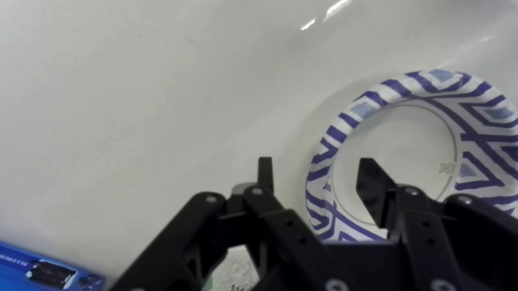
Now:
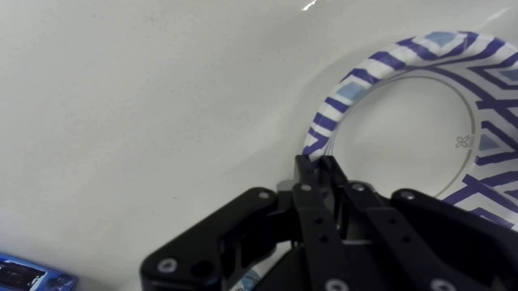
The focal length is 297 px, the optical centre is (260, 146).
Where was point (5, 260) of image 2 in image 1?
[40, 259]
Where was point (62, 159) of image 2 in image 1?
[100, 167]
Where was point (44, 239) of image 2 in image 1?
[77, 240]
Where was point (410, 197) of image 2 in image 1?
on the gripper
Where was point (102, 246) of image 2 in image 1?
[128, 248]
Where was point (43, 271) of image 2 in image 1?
[74, 271]
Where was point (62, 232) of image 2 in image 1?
[94, 234]
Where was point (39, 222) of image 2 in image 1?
[73, 224]
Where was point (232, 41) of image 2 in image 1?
[258, 69]
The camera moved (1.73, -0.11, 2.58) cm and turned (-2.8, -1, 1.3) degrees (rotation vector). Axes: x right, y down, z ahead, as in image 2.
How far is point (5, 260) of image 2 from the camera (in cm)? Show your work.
Match in image 1: (40, 259)
Lens distortion: small
With the camera's turn undone = (40, 259) rotated by (2.8, 1, -1.3) degrees = (54, 246)
Disparity in x = 54 − 5 = 49 px
Pixels from centre = 54 − 260 = -206 px
Depth = (focal length × move right − pixels from centre × move ahead) ÷ disparity = (297 × 1.73 − (-206) × 2.58) ÷ 49 = (513.81 − (-531.48)) ÷ 49 = 1045.29 ÷ 49 = 21.3 cm
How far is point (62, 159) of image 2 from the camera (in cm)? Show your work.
Match in image 1: (100, 167)
Lens distortion: small
With the camera's turn undone = (100, 167) rotated by (2.8, 1, -1.3) degrees = (107, 156)
Disparity in x = 107 − 62 = 45 px
Pixels from centre = 107 − 260 = -153 px
Depth = (focal length × move right − pixels from centre × move ahead) ÷ disparity = (297 × 1.73 − (-153) × 2.58) ÷ 45 = (513.81 − (-394.74)) ÷ 45 = 908.55 ÷ 45 = 20.2 cm
